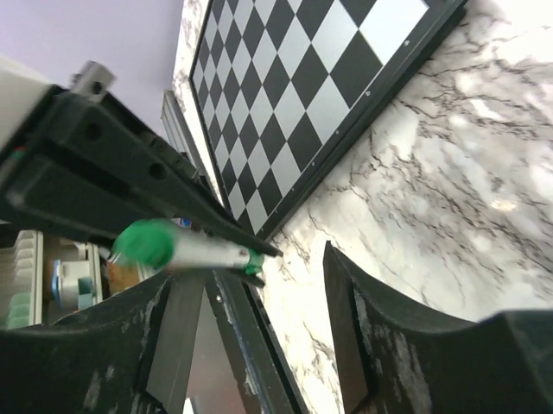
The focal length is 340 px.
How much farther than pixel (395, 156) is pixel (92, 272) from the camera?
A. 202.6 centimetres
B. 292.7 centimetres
A. 202.6 centimetres

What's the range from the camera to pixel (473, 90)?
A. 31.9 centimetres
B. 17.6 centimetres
B. 17.6 centimetres

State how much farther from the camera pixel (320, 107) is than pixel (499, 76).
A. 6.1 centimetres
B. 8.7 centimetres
B. 8.7 centimetres

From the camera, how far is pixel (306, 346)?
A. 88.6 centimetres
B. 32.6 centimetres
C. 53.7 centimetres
B. 32.6 centimetres

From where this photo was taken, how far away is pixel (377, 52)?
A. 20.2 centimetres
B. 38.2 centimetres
A. 20.2 centimetres

